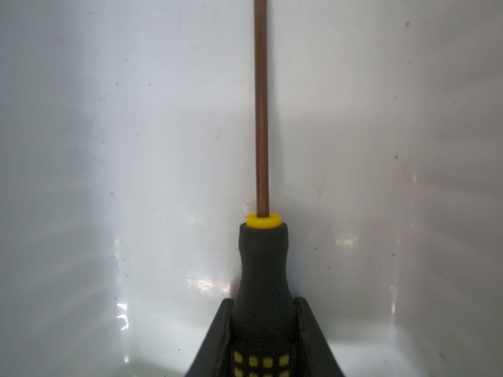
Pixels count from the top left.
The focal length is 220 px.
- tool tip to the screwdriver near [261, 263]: 2.8 centimeters.
